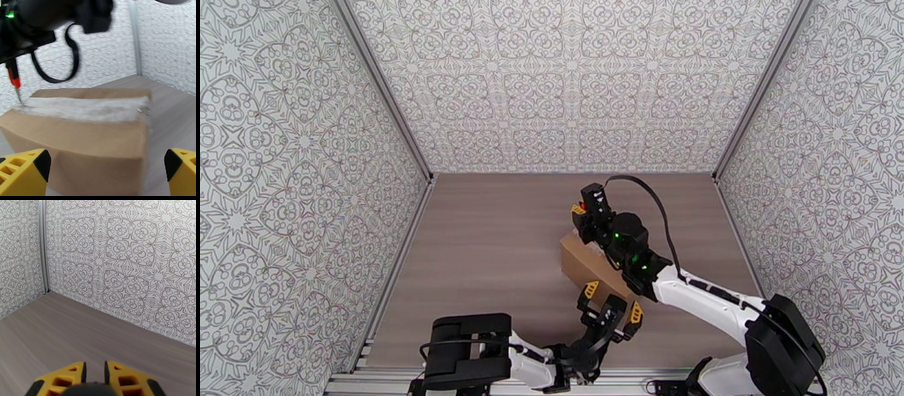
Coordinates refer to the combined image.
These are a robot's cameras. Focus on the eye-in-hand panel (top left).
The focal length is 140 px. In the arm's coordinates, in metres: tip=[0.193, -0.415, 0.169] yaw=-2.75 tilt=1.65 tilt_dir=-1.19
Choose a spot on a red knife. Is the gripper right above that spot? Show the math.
Red knife: pixel (14, 77)
Going straight down, the gripper lands at: (109, 170)
Offset right in the picture ≈ -0.140 m
Offset up in the picture ≈ 0.111 m
Picture right, in the arm's axes = (cos(yaw), sin(yaw)) = (cos(-2.75), sin(-2.75)) = (-0.924, -0.382)
Picture up, in the arm's axes = (-sin(yaw), cos(yaw)) = (0.382, -0.924)
Move = offset right × picture right + offset up × picture up = -0.140 × (-0.924, -0.382) + 0.111 × (0.382, -0.924) = (0.172, -0.049) m
New position = tip + move = (0.193, -0.415) + (0.172, -0.049) = (0.365, -0.464) m
Distance to move = √(0.172² + (-0.049)²) = 0.179 m
Lined up (within 0.02 m)? 0.179 ≥ 0.02, so no
